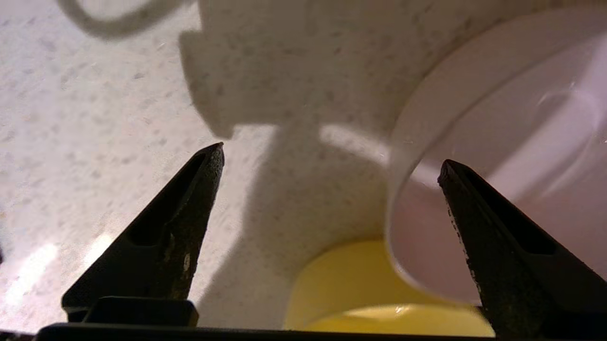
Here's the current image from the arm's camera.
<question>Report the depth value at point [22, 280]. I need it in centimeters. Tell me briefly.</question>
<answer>Point [22, 280] sits 21.1 cm from the camera.</answer>
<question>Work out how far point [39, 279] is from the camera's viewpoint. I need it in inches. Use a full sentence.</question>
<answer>Relative to the camera, point [39, 279] sits at a depth of 8.3 in.</answer>
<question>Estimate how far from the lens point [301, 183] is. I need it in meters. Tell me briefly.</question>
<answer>Looking through the camera, point [301, 183] is about 0.169 m away.</answer>
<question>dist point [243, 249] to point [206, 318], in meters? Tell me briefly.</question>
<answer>Straight-line distance, point [243, 249] to point [206, 318]: 0.092 m.</answer>
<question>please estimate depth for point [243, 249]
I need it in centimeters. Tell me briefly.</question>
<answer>The depth of point [243, 249] is 19.8 cm.</answer>
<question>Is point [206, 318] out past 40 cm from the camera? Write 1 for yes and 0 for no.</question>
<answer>0</answer>
